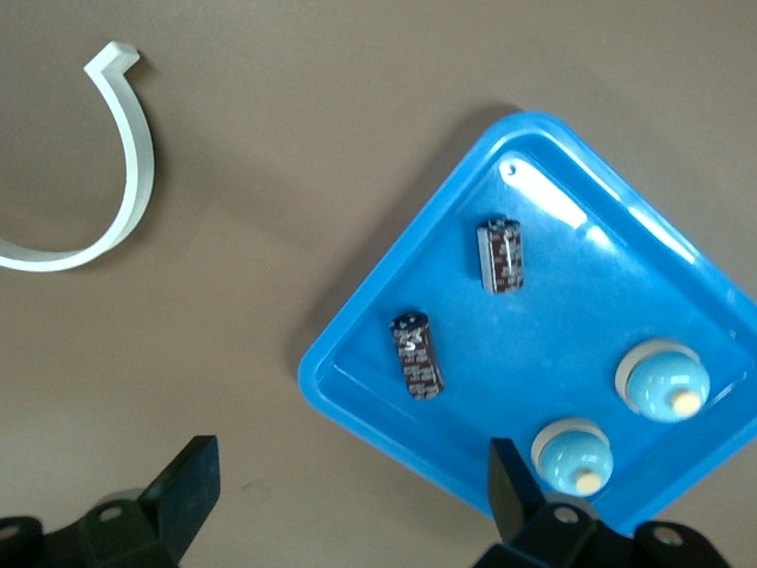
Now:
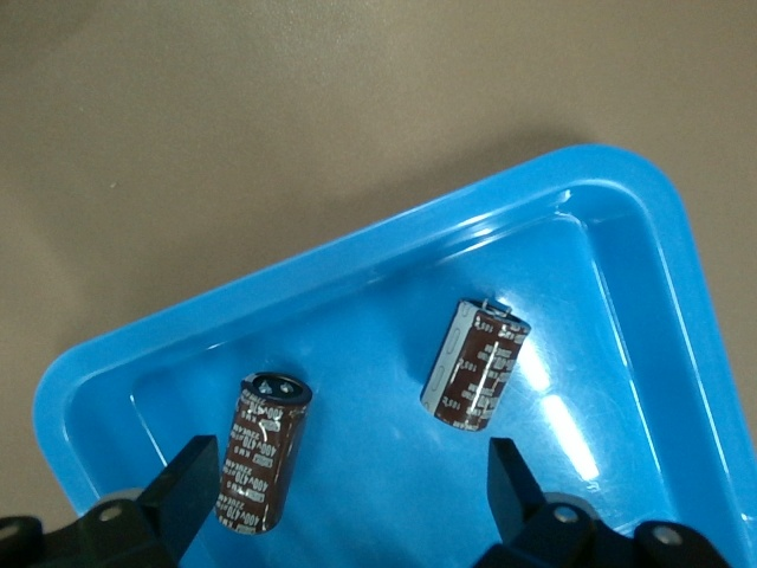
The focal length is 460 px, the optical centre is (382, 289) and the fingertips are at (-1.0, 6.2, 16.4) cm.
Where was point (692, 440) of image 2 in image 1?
[642, 235]
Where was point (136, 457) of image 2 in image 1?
[356, 393]
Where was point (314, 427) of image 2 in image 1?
[436, 330]
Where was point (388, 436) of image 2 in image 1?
[476, 315]
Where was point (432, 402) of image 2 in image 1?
[489, 287]
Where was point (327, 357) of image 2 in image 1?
[423, 293]
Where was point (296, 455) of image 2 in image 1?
[435, 348]
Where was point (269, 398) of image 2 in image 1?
[408, 328]
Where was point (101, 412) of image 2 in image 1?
[331, 380]
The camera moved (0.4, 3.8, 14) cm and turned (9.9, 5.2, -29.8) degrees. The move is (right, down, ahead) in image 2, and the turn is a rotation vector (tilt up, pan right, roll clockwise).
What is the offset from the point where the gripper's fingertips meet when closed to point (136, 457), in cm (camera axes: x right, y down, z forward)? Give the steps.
Same point in image 1: (356, 393)
Lens distortion: small
Without the rotation = (356, 393) rotated by (-9.9, -5.2, 29.8) degrees = (240, 439)
Disparity in x = 240 - 136 = 104 px
Pixels from centre = 240 - 382 = -142 px
Depth = (focal length * move right - pixels from centre * move ahead) / disparity = (460 * 0.4 - (-142) * 14) / 104 = (184 - (-1988)) / 104 = 2172 / 104 = 20.9 cm
Right of the camera = (x - centre x) * depth / focal length = (136 - 382) * 20.9 / 460 = -11.2 cm
Down from the camera = (y - centre y) * depth / focal length = (457 - 289) * 20.9 / 460 = 7.6 cm
Offset = (right, down, depth) - fingertips = (-11.2, 7.6, 20.9) - (-1.0, 6.2, 16.4) = (-10.2, 1.4, 4.5) cm
Between the fingers? no
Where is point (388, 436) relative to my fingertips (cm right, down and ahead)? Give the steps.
Same point in image 1: (476, 315)
Lens distortion: small, but the parallax is too slight for a reliable depth
Depth by eye ≈ 20.8 cm
Right of the camera = (x - centre x) * depth / focal length = (388 - 382) * 20.8 / 460 = 0.3 cm
Down from the camera = (y - centre y) * depth / focal length = (436 - 289) * 20.8 / 460 = 6.6 cm
Offset = (right, down, depth) - fingertips = (0.3, 6.6, 20.8) - (-1.0, 6.2, 16.4) = (1.3, 0.4, 4.4) cm
Between the fingers? no
